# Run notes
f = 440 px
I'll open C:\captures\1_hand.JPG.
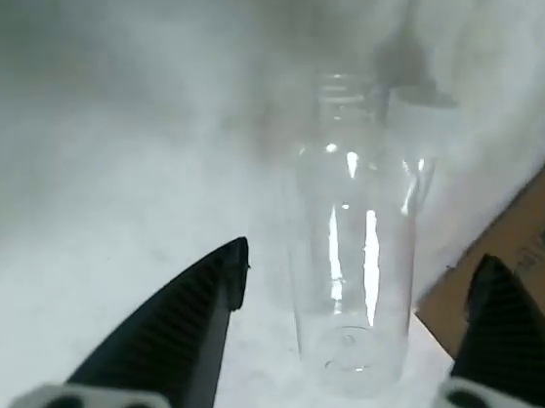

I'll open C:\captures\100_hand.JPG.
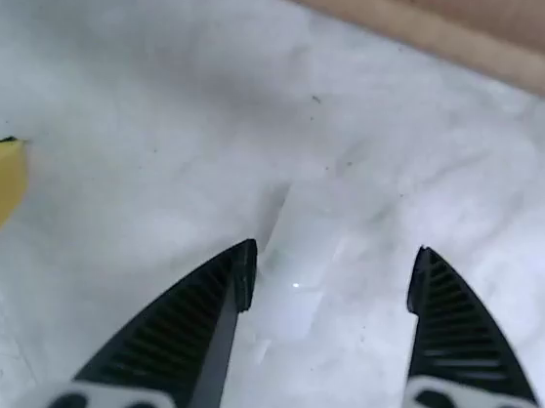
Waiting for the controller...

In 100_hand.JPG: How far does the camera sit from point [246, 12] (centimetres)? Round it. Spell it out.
Thirteen centimetres.

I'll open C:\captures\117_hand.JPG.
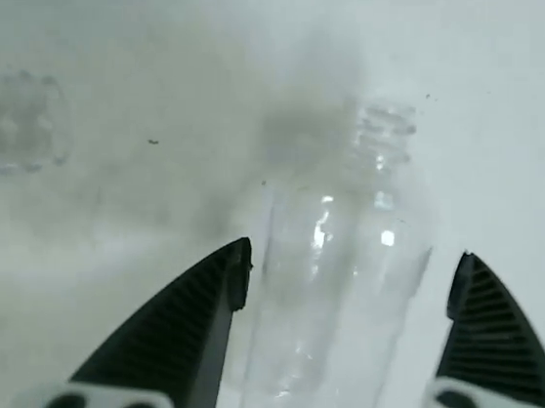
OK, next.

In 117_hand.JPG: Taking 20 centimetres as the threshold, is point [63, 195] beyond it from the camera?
Nope.

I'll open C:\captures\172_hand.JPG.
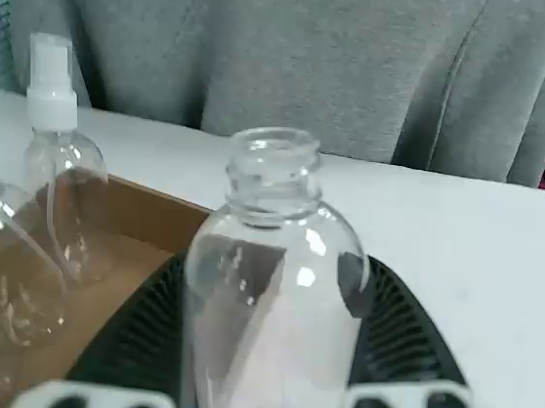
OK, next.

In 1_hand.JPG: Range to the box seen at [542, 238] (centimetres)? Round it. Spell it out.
Nineteen centimetres.

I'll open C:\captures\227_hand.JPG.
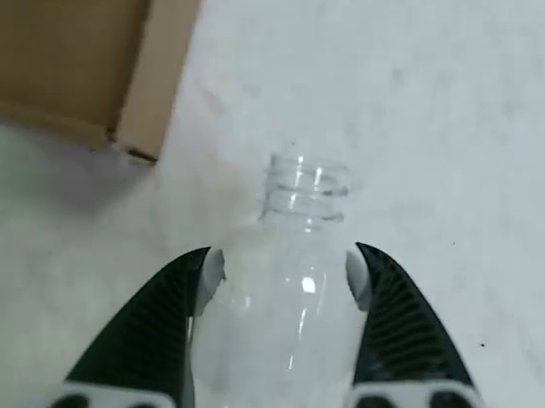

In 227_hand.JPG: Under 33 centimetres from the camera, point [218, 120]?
Yep.

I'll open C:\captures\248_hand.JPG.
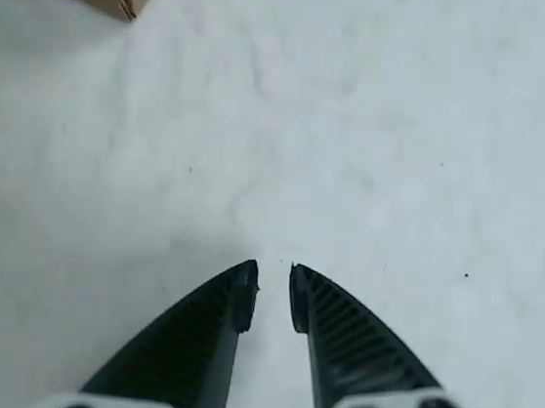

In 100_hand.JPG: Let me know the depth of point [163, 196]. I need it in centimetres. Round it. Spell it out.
Fourteen centimetres.

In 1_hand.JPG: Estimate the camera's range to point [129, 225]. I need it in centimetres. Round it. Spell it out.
Fifteen centimetres.

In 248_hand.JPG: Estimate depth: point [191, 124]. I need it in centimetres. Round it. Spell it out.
Seventeen centimetres.

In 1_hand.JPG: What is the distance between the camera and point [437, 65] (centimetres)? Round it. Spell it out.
Sixteen centimetres.

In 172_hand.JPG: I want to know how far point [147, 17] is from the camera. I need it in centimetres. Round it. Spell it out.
Forty-one centimetres.

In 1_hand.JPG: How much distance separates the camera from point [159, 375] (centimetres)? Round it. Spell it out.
Nine centimetres.

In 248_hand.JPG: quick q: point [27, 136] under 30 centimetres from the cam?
Yep.

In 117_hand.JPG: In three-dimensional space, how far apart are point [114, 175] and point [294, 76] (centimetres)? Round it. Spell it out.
Six centimetres.

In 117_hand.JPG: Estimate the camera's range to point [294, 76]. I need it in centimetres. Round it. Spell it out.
Twelve centimetres.

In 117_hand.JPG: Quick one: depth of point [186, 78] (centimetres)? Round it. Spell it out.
Twelve centimetres.

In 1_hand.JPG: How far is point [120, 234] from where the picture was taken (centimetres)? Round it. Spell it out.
Sixteen centimetres.

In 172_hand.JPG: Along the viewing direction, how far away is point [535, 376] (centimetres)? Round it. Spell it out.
Thirty centimetres.

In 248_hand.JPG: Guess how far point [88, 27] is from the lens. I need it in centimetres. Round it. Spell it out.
Seventeen centimetres.

